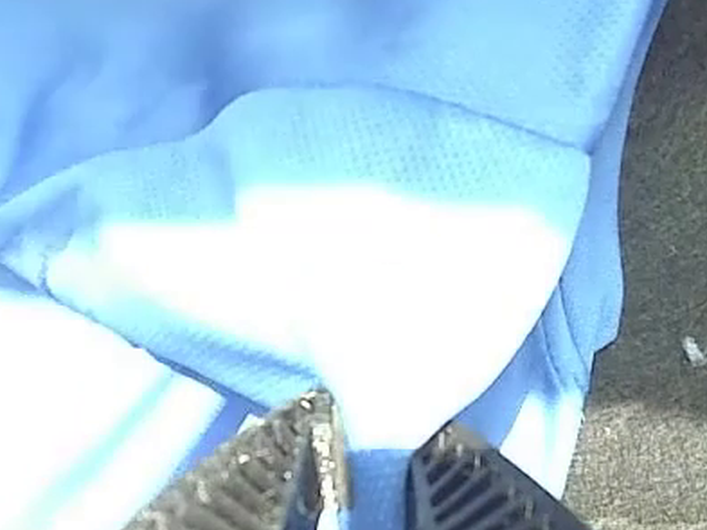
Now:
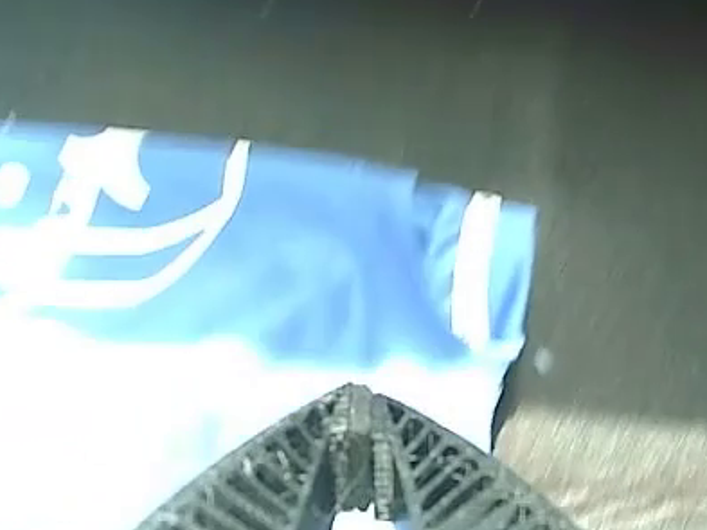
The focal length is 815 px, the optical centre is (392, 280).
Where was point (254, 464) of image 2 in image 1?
on the gripper
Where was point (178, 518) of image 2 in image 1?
on the gripper
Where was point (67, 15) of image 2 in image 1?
out of view
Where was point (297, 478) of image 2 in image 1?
on the gripper
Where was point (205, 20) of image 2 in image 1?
out of view
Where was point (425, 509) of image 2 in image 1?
on the gripper
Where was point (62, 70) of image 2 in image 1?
out of view
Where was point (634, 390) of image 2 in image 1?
out of view
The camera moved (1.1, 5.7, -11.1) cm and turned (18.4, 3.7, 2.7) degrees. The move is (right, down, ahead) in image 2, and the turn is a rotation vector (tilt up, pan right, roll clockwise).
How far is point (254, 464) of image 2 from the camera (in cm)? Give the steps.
In image 1: it moves with the camera, so can't triangulate
Estimated depth ≈ 11.4 cm
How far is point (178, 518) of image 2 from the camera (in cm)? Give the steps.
In image 1: it moves with the camera, so can't triangulate
Estimated depth ≈ 10.0 cm
